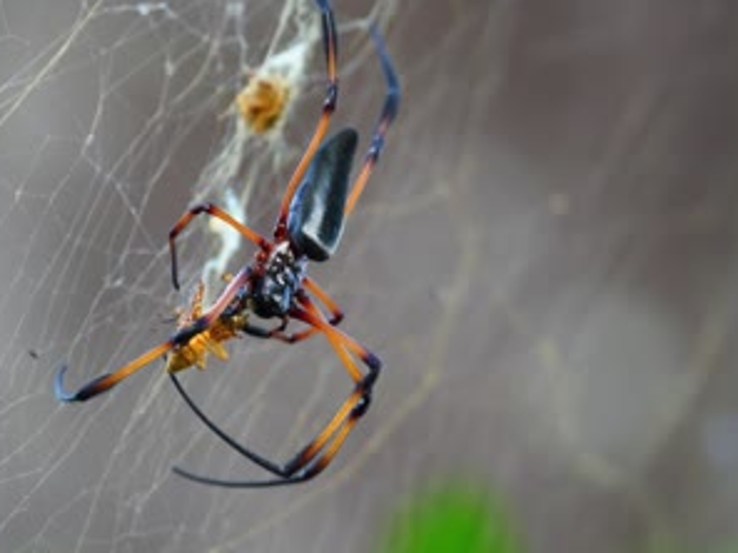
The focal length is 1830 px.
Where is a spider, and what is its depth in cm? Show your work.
Position in the image: (285, 275)
Endpoints: (210, 484), (375, 31)
Apparent size = √((375 - 210)² + (484 - 31)²) = 482 px
Physical size ≈ 8.3 cm
Distance from the camera = focal length · physical size / apparent size = 1830 · 8.3 / 482 = 31.5 cm
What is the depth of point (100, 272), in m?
0.335
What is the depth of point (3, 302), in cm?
31.1
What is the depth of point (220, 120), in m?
0.362
